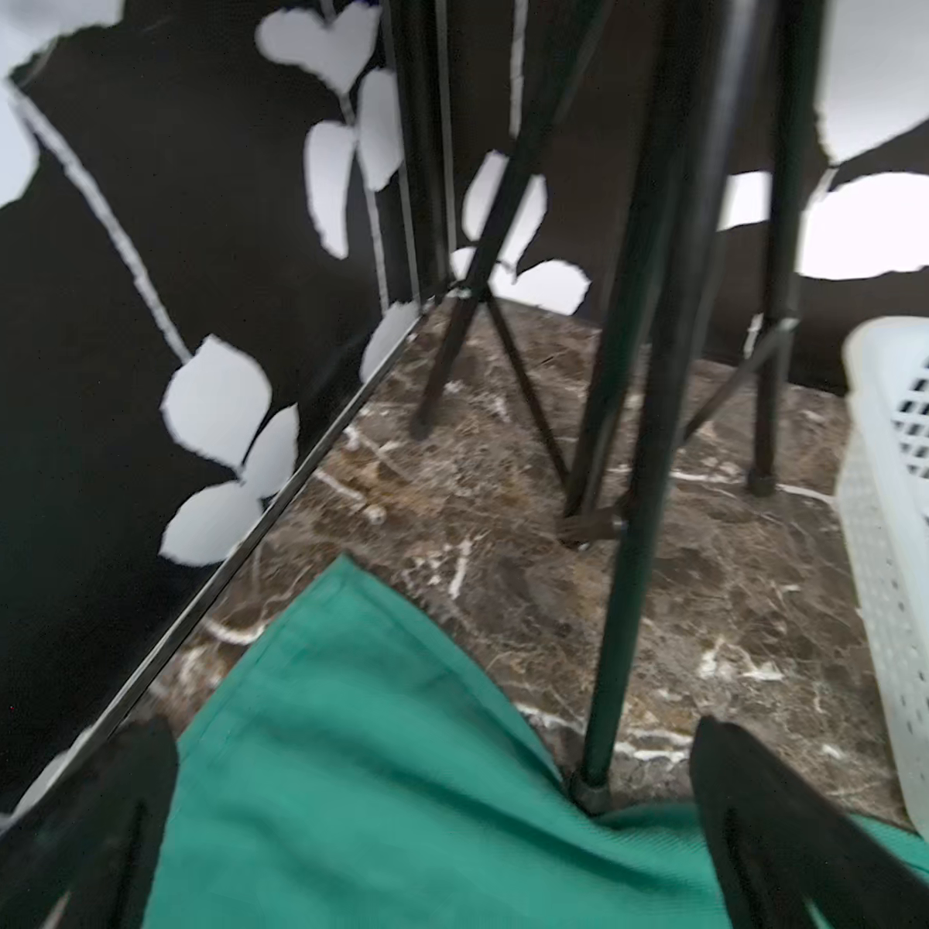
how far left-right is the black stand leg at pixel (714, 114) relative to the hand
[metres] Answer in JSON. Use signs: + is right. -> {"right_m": 0.066}
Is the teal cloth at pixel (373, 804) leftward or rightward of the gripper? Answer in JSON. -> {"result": "left"}
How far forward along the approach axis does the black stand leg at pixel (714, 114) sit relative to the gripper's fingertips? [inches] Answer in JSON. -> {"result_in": 3.4}
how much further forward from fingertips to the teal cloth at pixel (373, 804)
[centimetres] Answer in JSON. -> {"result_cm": 9.6}
